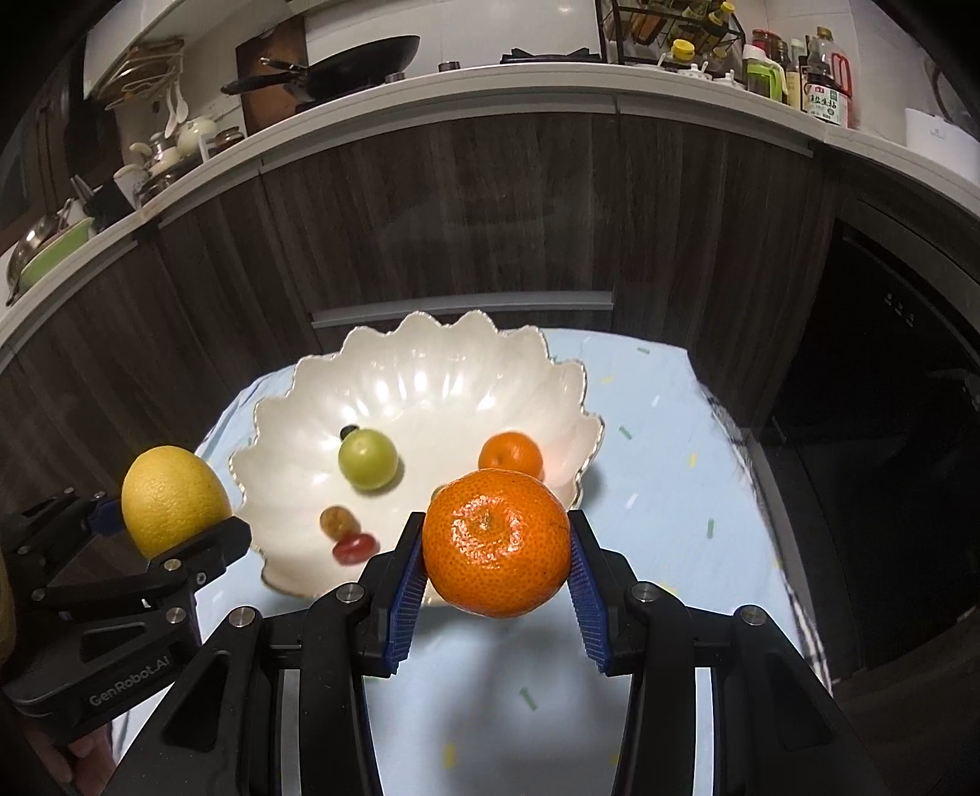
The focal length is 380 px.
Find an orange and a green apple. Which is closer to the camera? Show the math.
Orange: at (495, 531), depth ≈ 9.4 cm
Green apple: at (369, 457), depth ≈ 27.0 cm
Compare the depths: 9.4 < 27.0
Answer: orange
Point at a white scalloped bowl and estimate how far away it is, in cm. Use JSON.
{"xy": [440, 388], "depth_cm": 35.5}
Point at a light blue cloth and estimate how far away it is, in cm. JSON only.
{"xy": [491, 706], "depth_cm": 17.8}
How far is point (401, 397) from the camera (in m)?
0.357
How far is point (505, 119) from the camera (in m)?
0.409
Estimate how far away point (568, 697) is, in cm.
17.6
